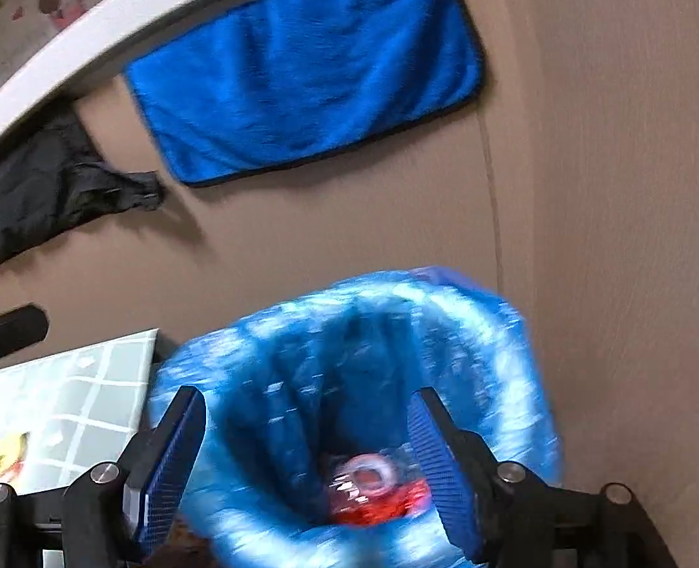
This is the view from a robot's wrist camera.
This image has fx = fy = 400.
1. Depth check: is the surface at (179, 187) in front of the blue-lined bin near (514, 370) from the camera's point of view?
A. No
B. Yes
A
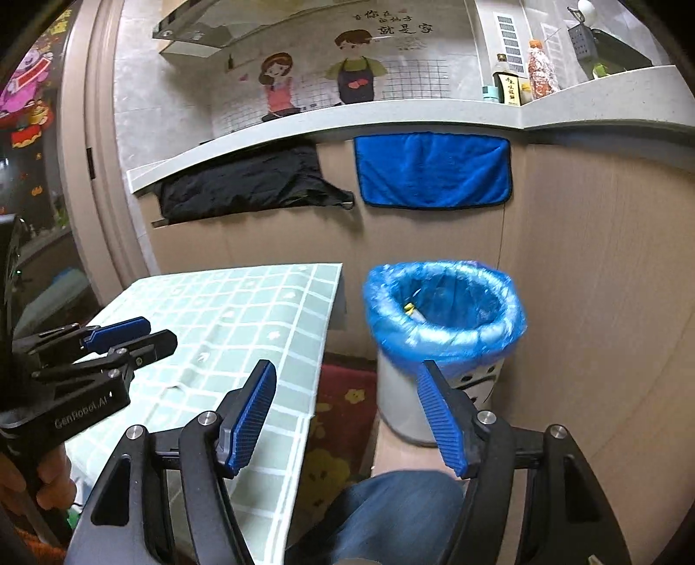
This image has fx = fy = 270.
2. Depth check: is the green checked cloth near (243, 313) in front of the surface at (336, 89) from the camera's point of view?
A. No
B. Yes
B
